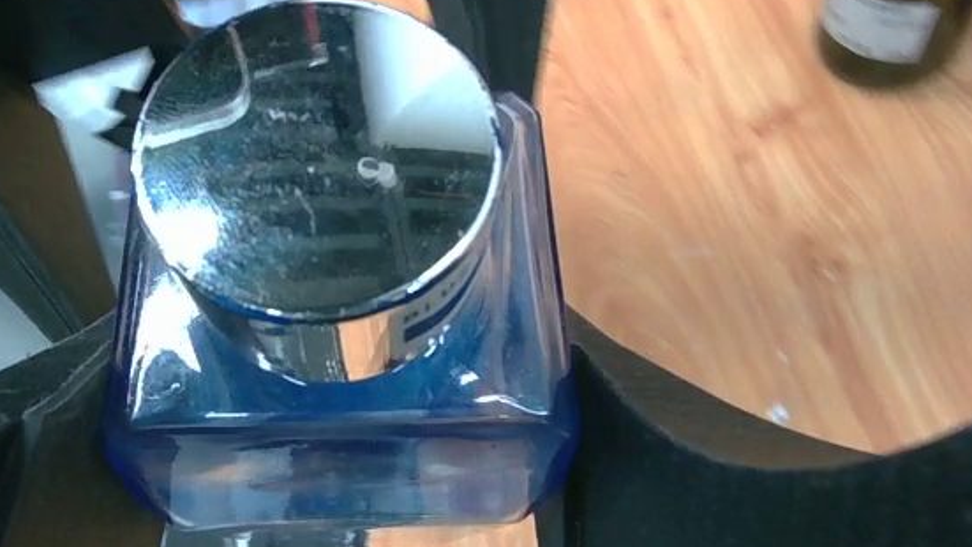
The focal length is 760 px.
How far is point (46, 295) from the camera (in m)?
0.146
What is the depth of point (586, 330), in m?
0.111
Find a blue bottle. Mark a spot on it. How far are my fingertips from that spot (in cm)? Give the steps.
Where the fingertips would meet: at (354, 295), depth ≈ 14.9 cm
Blue bottle: at (343, 389), depth ≈ 9.0 cm
Forward = object depth − fingertip depth = 9.0 − 14.9 = -5.9 cm
Right of the fingertips ≈ 0.1 cm
Down from the fingertips ≈ 0.3 cm
Distance = √(forward² + right² + down²) = √((-5.9)² + 0.1² + 0.3²) = 5.9 cm
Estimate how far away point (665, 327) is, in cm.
41.2
